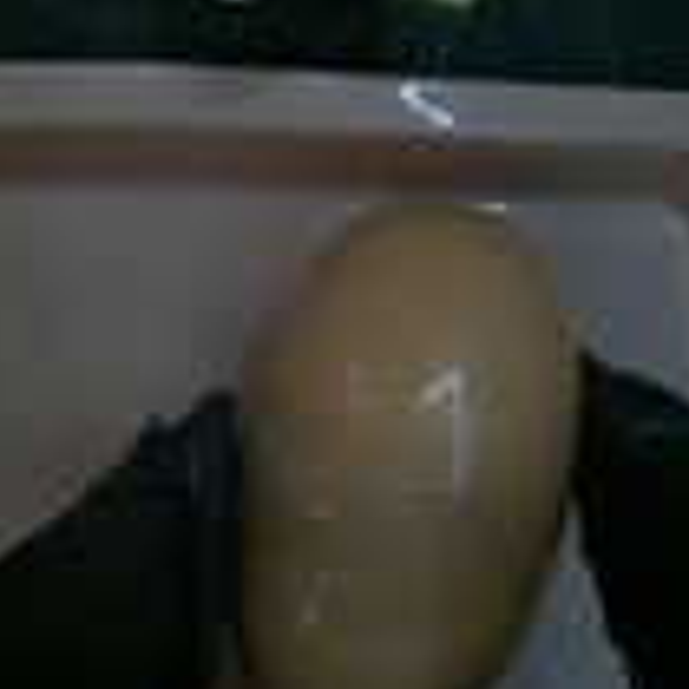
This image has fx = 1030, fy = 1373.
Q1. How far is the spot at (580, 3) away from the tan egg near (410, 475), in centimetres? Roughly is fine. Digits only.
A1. 7

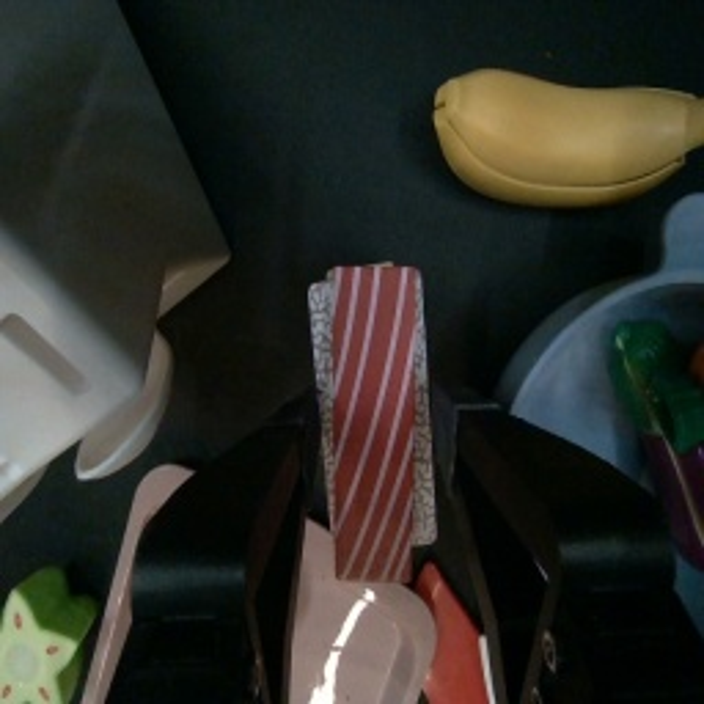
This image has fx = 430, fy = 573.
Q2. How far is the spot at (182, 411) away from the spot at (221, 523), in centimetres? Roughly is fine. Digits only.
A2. 12

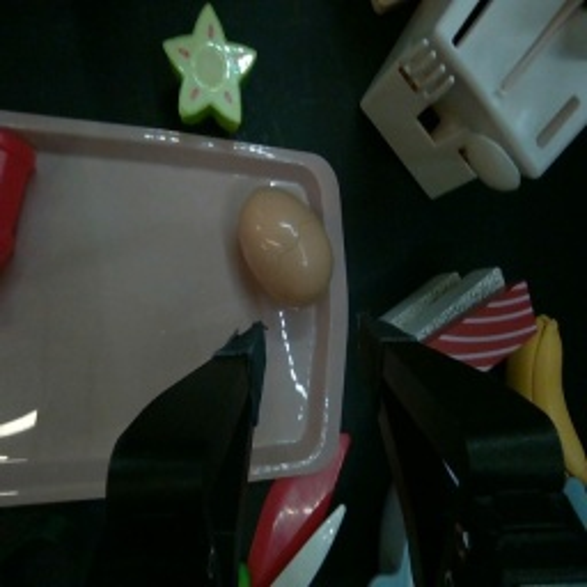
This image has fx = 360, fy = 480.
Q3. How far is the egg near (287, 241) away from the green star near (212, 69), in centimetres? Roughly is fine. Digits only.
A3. 8

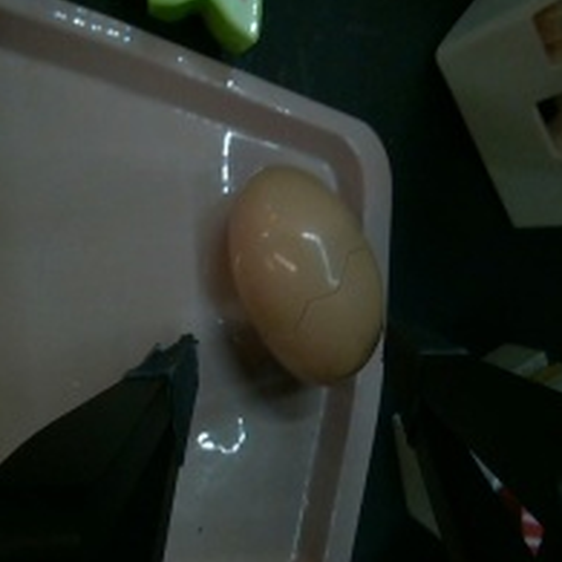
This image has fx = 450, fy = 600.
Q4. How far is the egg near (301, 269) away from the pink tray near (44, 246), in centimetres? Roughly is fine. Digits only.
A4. 8

